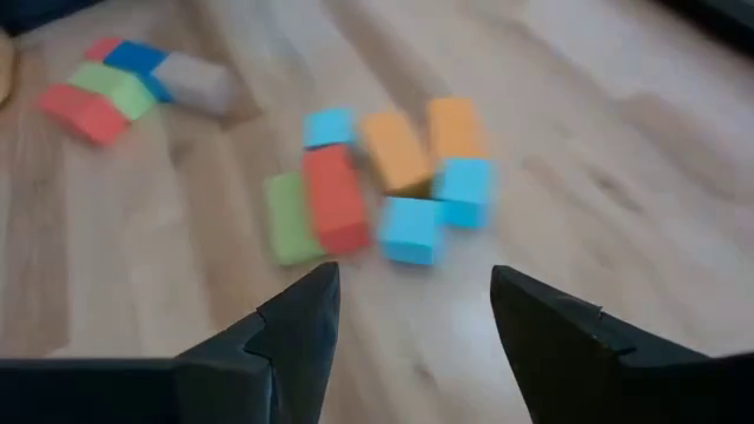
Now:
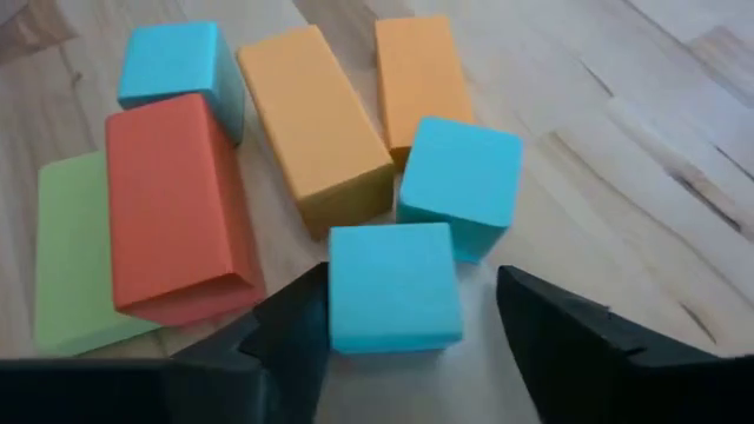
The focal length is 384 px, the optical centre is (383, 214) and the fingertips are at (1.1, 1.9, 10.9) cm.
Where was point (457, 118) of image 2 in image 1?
[469, 156]
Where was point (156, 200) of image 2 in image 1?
[328, 191]
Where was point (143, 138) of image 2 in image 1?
[320, 164]
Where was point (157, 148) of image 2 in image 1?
[327, 169]
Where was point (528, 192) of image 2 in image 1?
[509, 189]
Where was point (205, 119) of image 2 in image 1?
[347, 155]
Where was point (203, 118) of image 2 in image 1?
[346, 155]
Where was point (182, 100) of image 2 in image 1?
[336, 147]
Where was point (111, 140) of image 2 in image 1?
[305, 166]
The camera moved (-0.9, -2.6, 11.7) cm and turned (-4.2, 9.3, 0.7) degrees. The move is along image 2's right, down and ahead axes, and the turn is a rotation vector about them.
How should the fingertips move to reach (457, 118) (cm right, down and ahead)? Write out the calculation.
Same point in image 1: (469, 156)
Lens distortion: small
Without the rotation = (469, 156) rotated by (4.2, -9.3, -0.7) degrees = (405, 128)
Shift in x = 405 - 457 = -52 px
Pixels from centre = 405 - 383 = 22 px
Depth = (focal length × move right - pixels from centre × move ahead) / shift = (384 × (-0.9) - 22 × 11.7) / (-52) = (-345.6 - 257.4) / (-52) = -603 / (-52) = 11.6 cm
Right of the camera = (x - centre x) × depth / focal length = (457 - 383) × 11.6 / 384 = 2.2 cm
Down from the camera = (y - centre y) × depth / focal length = (118 - 214) × 11.6 / 384 = -2.9 cm
From the fingertips = (right, down, depth) - fingertips = (2.2, -2.9, 11.6) - (1.1, 1.9, 10.9) = (1.1, -4.8, 0.7) cm
Would closing now pinch that exact spot? no
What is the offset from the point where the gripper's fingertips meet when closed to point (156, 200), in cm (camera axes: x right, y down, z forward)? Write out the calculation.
Same point in image 1: (328, 191)
Lens distortion: small
Without the rotation = (328, 191) rotated by (4.2, -9.3, -0.7) degrees = (261, 162)
Shift in x = 261 - 156 = 105 px
Pixels from centre = 261 - 383 = -122 px
Depth = (focal length × move right - pixels from centre × move ahead) / shift = (384 × (-0.9) - (-122) × 11.7) / 105 = (-345.6 - (-1427.4)) / 105 = 1081.8 / 105 = 10.3 cm
Right of the camera = (x - centre x) × depth / focal length = (156 - 383) × 10.3 / 384 = -6.1 cm
Down from the camera = (y - centre y) × depth / focal length = (200 - 214) × 10.3 / 384 = -0.4 cm
From the fingertips = (right, down, depth) - fingertips = (-6.1, -0.4, 10.3) - (1.1, 1.9, 10.9) = (-7.2, -2.3, -0.6) cm
Would closing now pinch that exact spot? no
